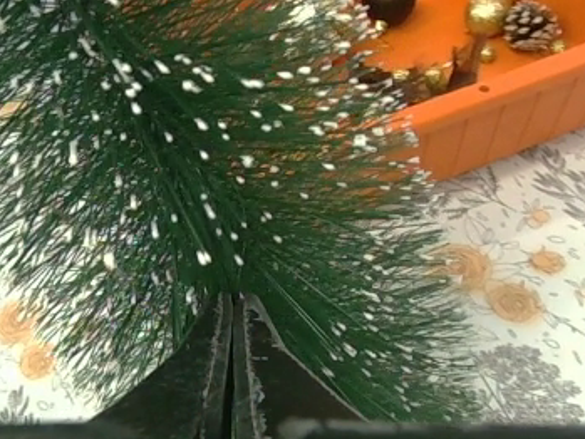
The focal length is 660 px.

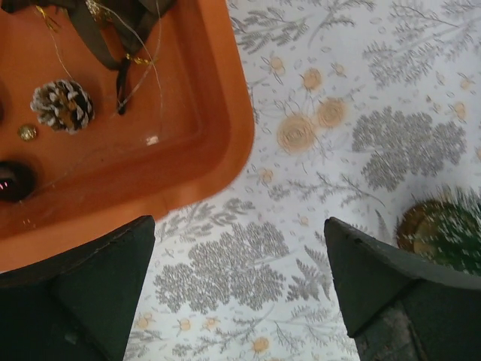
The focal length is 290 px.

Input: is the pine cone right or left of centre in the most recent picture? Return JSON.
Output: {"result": "left"}
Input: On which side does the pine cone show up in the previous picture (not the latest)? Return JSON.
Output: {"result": "right"}
